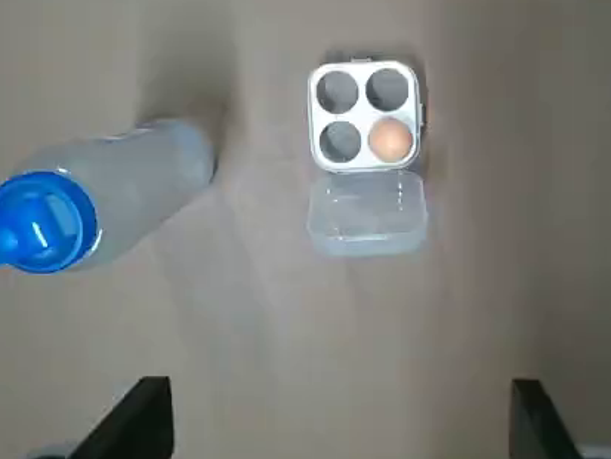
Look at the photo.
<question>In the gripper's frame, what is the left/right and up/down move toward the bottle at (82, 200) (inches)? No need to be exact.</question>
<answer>Shift 7 in left and 1 in up.</answer>
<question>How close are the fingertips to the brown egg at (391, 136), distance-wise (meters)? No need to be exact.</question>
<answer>Distance is 0.38 m.</answer>
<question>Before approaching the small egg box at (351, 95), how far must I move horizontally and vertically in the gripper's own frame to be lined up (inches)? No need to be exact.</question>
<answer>It's 1 in left and 4 in up.</answer>
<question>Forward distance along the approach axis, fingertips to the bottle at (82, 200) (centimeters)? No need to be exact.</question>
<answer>It's 20 cm.</answer>
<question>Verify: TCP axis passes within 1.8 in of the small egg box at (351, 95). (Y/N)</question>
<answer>N</answer>
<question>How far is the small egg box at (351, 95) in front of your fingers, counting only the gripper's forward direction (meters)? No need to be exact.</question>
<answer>0.41 m from the fingertips.</answer>
